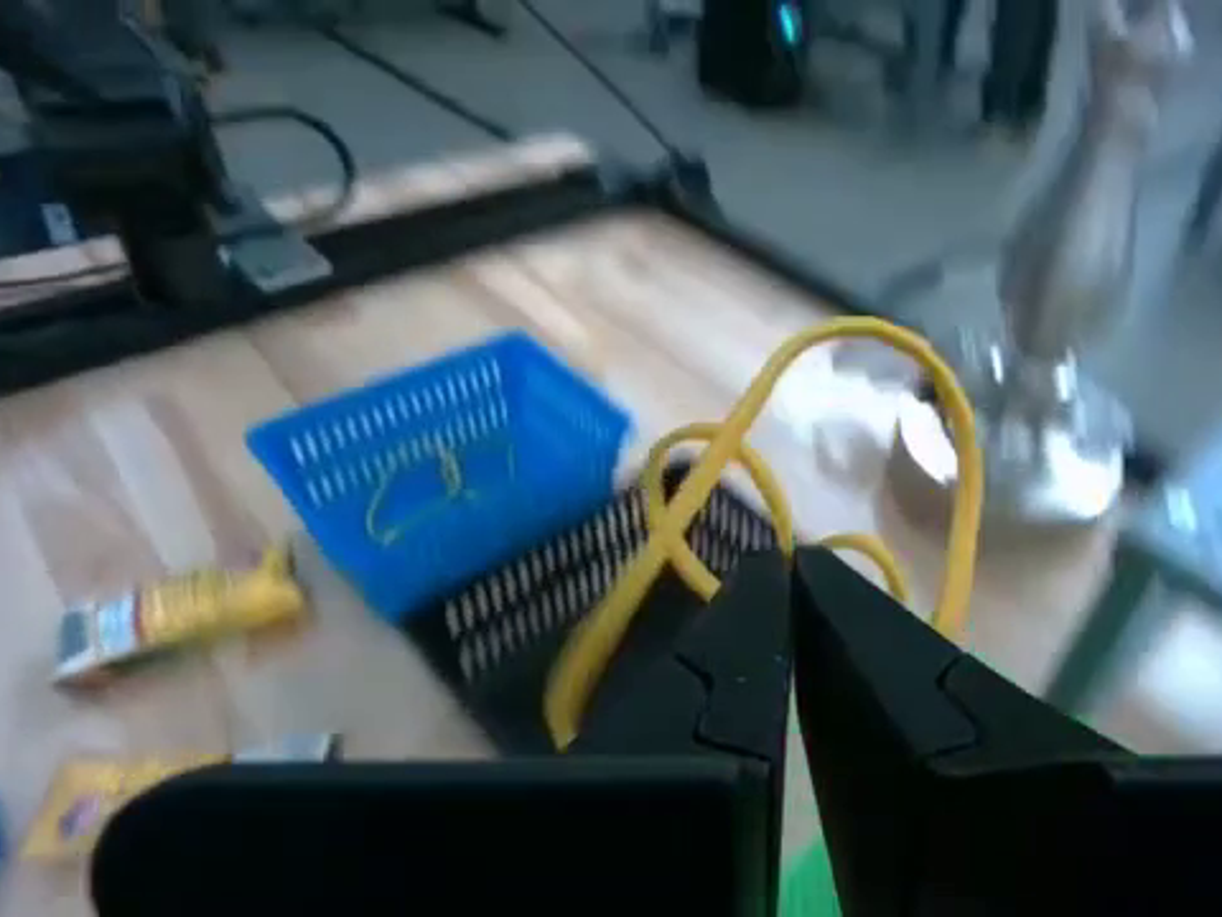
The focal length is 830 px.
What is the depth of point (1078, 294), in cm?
38.1
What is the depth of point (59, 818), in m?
0.28
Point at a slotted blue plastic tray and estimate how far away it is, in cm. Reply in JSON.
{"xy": [434, 469], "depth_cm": 45.6}
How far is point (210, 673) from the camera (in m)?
0.35
